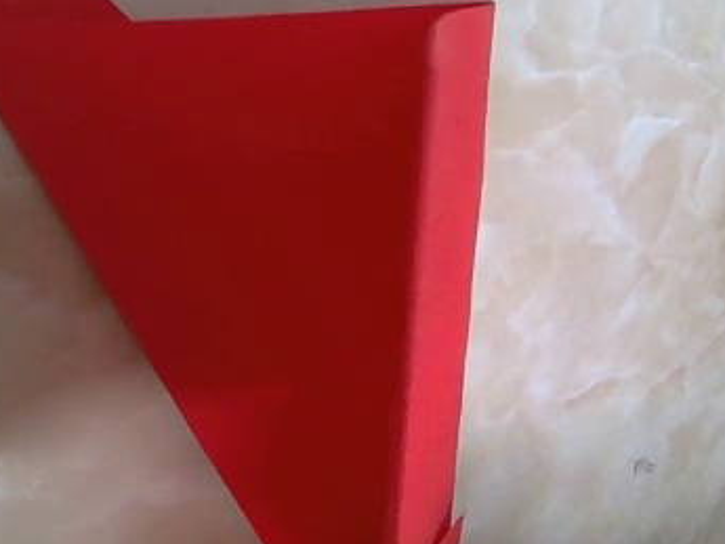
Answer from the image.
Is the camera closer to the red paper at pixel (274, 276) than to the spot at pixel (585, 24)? yes
